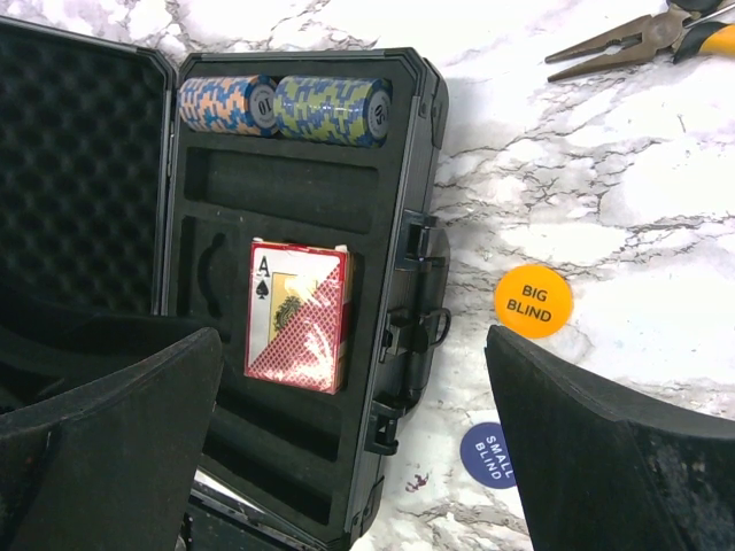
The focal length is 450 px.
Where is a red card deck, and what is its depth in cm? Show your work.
Location: (300, 284)
Endpoints: (291, 385), (303, 245)
Apparent size = √((303 - 291)² + (385 - 245)²) = 141 px
Real size ≈ 9.1 cm
Depth = focal length · real size / apparent size = 450 · 9.1 / 141 = 29.0 cm
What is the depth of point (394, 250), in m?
0.267
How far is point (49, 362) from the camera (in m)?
0.188
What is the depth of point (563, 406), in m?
0.089
